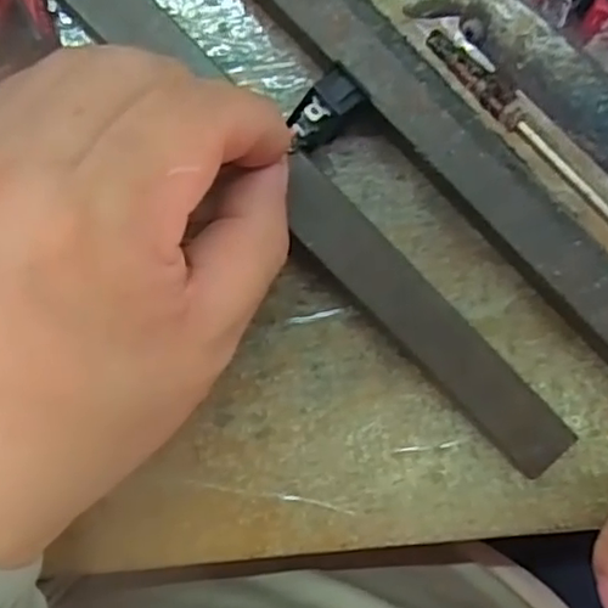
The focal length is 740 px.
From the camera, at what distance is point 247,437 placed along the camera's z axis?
0.25m

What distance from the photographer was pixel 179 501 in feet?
0.81

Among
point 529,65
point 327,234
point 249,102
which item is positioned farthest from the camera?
point 327,234

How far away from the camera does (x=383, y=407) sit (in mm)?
252

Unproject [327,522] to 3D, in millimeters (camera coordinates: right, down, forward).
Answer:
(8, 77, 253)

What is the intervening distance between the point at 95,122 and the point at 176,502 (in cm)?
13.7

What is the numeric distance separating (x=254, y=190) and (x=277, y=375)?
0.07m

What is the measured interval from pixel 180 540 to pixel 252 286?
0.10 m

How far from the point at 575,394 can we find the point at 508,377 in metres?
0.03

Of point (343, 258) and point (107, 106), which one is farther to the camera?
point (343, 258)

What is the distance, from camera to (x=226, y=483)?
0.25m

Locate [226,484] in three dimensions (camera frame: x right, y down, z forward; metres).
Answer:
(-0.027, 0.063, 0.251)

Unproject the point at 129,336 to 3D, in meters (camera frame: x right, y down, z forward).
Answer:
(-0.039, 0.007, 0.164)

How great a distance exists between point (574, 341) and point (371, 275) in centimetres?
7.3

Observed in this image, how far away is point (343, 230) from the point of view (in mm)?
236

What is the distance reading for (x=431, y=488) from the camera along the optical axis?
0.828ft

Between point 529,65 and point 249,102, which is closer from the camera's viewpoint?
point 529,65

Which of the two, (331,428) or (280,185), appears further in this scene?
(331,428)

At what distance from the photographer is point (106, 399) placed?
16.6cm

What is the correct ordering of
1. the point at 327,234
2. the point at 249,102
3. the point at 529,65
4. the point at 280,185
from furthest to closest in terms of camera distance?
the point at 327,234
the point at 280,185
the point at 249,102
the point at 529,65

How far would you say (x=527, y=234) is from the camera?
0.23 meters

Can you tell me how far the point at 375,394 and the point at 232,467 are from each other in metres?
0.06

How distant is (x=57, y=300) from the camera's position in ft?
0.50
